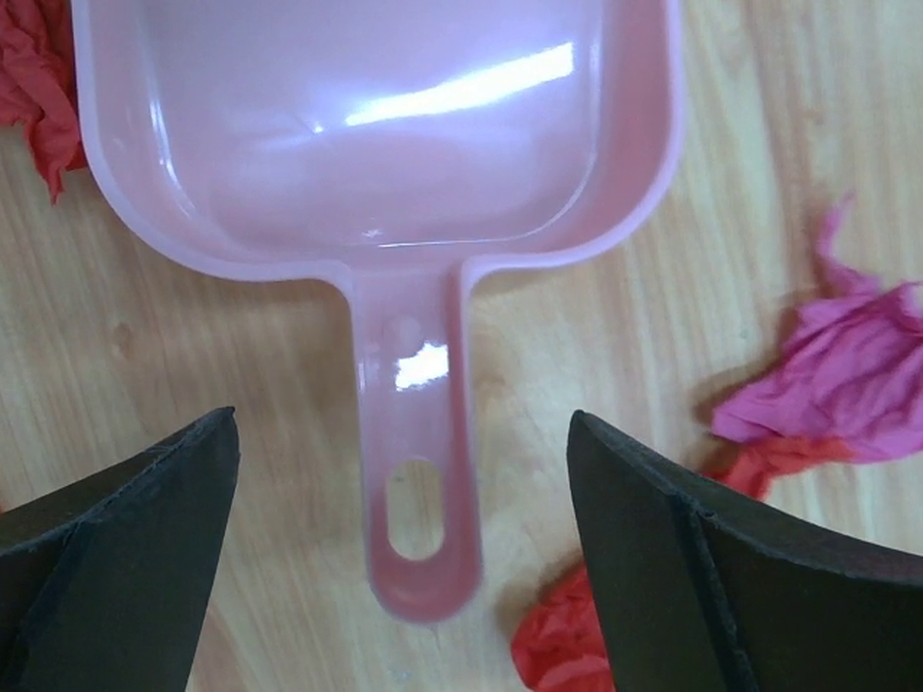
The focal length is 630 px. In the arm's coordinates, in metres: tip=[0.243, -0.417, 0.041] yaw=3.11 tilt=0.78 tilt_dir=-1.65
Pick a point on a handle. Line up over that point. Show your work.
Handle: at (407, 306)
Where the gripper would land: (401, 425)
Offset right in the picture ≈ 0.000 m
Offset up in the picture ≈ 0.028 m
Picture right, in the arm's axes = (cos(yaw), sin(yaw)) = (cos(3.11), sin(3.11)) = (-1.000, 0.032)
Picture up, in the arm's axes = (-sin(yaw), cos(yaw)) = (-0.032, -1.000)
Move = offset right × picture right + offset up × picture up = 0.000 × (-1.000, 0.032) + 0.028 × (-0.032, -1.000) = (-0.001, -0.028) m
Goal = tip + move = (0.243, -0.417) + (-0.001, -0.028) = (0.242, -0.445) m
Distance to move = √((-0.001)² + (-0.028)²) = 0.028 m
Lined up already (within 0.02 m)? 0.028 ≥ 0.02, so no
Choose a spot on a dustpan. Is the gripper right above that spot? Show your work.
Dustpan: at (390, 150)
Where the gripper would land: (401, 425)
Offset right in the picture ≈ -0.003 m
Offset up in the picture ≈ 0.069 m
Picture right, in the arm's axes = (cos(yaw), sin(yaw)) = (cos(3.11), sin(3.11)) = (-1.000, 0.032)
Picture up, in the arm's axes = (-sin(yaw), cos(yaw)) = (-0.032, -1.000)
Move = offset right × picture right + offset up × picture up = -0.003 × (-1.000, 0.032) + 0.069 × (-0.032, -1.000) = (0.001, -0.069) m
Goal = tip + move = (0.243, -0.417) + (0.001, -0.069) = (0.244, -0.486) m
Distance to move = √(0.001² + (-0.069)²) = 0.069 m
Lined up (within 0.02 m)? 0.069 ≥ 0.02, so no
